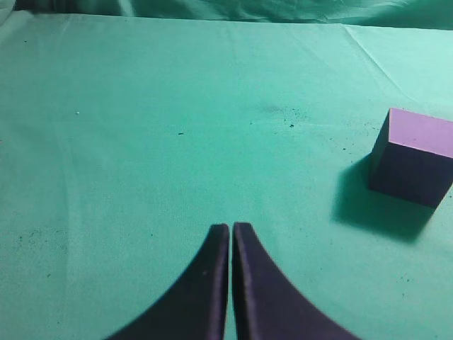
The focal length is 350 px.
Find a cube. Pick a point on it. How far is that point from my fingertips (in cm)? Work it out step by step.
Where the fingertips would meet: pixel (233, 250), depth ≈ 12.0 cm
Cube: pixel (412, 156), depth ≈ 30.1 cm
Ahead = object depth - fingertip depth = 30.1 - 12.0 = 18.1 cm
Right of the fingertips ≈ 15.7 cm
Down from the fingertips ≈ -3.3 cm
Total distance = √(ahead² + right² + down²) = √(18.1² + 15.7² + (-3.3)²) = 24.2 cm
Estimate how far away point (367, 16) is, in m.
0.70
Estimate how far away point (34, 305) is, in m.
0.24
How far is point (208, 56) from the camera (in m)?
0.55
